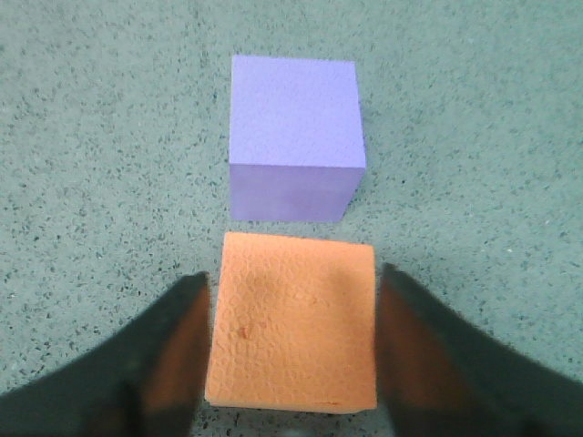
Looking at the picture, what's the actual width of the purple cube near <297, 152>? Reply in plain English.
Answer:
Probably around 6 cm.
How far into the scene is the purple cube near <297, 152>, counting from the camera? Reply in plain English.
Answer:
It's 19 cm away.
